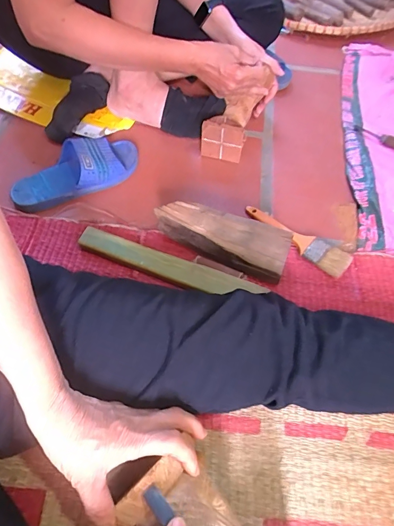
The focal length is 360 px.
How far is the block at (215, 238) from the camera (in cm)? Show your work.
Opposite edges: (154, 212), (287, 258)
Physical size across the line of sight ≈ 20.9 cm
Apparent size = √((287 − 154)² + (258 − 212)²) = 141 px
Distance from the camera = focal length × physical size / apparent size = 360 × 20.9 / 141 = 53.4 cm
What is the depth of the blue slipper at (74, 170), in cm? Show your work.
Opposite edges: (10, 191), (136, 147)
Physical size across the line of sight ≈ 22.5 cm
Apparent size = √((136 − 10)² + (191 − 147)²) = 133 px
Distance from the camera = focal length × physical size / apparent size = 360 × 22.5 / 133 = 60.9 cm
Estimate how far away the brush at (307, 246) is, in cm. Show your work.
Opposite edges: (246, 213), (353, 254)
Physical size across the line of sight ≈ 18.1 cm
Apparent size = √((353 − 246)² + (254 − 213)²) = 115 px
Distance from the camera = focal length × physical size / apparent size = 360 × 18.1 / 115 = 56.7 cm
